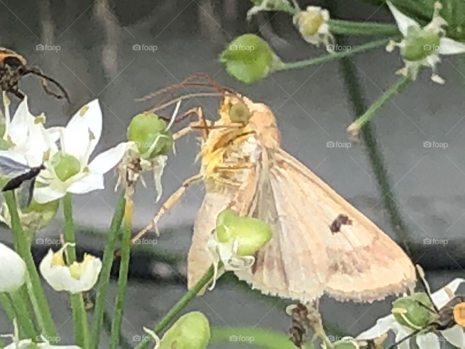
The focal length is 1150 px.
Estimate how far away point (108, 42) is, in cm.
10.8
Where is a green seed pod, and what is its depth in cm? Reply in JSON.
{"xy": [242, 231], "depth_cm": 8.8}
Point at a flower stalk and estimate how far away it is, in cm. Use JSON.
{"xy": [32, 272], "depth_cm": 8.9}
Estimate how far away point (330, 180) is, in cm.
10.6
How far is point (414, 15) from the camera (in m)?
0.097
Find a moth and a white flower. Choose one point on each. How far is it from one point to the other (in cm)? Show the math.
Moth: pixel (292, 216), depth ≈ 10.4 cm
White flower: pixel (76, 157), depth ≈ 9.4 cm
Gap across the image ≈ 1.9 cm
Depth gap = 10.4 − 9.4 = 1.0 cm
Distance = √(gap across the image² + depth gap²) = √(1.9² + 1.0²) = 2.1 cm
